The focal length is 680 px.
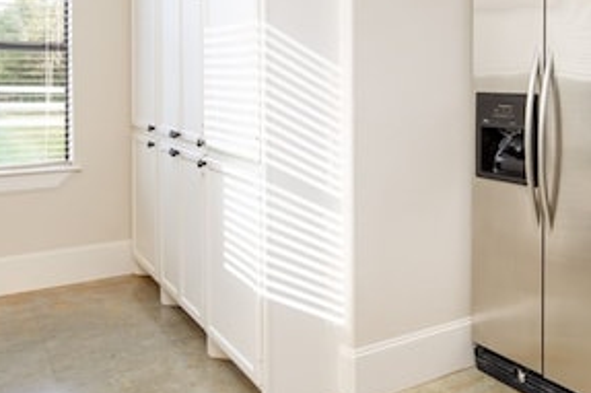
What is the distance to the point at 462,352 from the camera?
9.70ft

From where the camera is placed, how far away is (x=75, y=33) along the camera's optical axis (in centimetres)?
437

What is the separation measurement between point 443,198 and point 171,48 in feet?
5.55

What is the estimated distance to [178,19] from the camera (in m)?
3.51

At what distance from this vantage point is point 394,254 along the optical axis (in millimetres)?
2750

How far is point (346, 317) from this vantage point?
2.72 m

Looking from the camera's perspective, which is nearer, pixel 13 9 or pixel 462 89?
pixel 462 89

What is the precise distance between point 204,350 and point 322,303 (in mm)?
867

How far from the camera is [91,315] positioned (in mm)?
3923

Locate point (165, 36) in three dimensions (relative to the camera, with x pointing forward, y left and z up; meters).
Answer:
(3.73, 0.68, 0.87)

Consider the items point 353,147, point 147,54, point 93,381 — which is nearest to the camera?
point 353,147

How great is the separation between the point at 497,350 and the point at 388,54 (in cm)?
132

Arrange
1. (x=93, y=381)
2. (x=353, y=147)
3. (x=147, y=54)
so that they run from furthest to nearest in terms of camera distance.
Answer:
(x=147, y=54), (x=93, y=381), (x=353, y=147)

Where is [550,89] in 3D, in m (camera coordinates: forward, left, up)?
(2.37, -0.94, 0.39)

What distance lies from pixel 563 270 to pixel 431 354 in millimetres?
720

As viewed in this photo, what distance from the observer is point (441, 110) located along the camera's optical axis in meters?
2.80

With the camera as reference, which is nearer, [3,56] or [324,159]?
[324,159]

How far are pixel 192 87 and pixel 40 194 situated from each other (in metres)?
1.58

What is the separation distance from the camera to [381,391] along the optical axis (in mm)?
2752

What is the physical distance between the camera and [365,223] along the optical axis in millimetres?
2666

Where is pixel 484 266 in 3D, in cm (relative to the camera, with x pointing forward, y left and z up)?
(282, -81, -30)

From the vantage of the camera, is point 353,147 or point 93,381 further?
point 93,381

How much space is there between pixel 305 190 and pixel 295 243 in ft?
0.69
